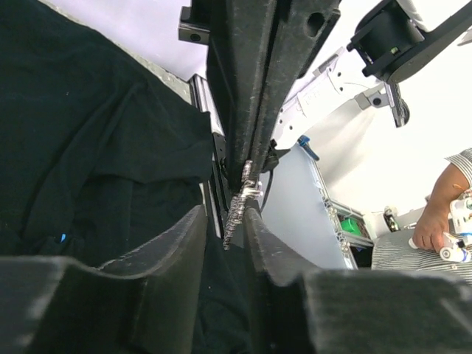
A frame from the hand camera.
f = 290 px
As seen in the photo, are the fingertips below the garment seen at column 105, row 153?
Yes.

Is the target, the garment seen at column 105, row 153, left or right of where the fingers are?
Left!

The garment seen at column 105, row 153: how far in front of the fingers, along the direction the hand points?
About 202 millimetres along the axis.

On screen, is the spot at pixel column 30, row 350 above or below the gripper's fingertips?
In the photo, the spot at pixel column 30, row 350 is below the gripper's fingertips.

